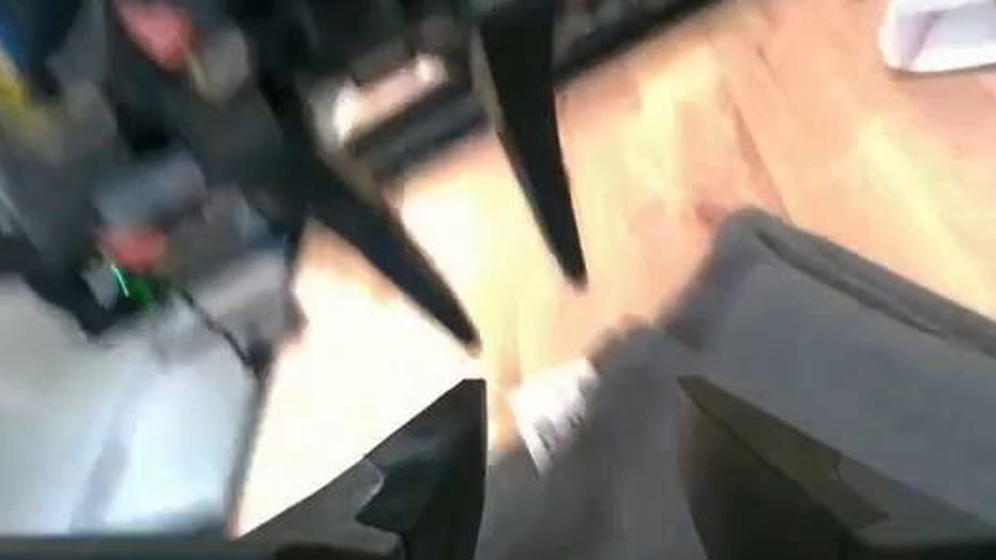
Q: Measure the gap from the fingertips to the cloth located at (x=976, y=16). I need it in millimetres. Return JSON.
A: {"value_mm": 270}
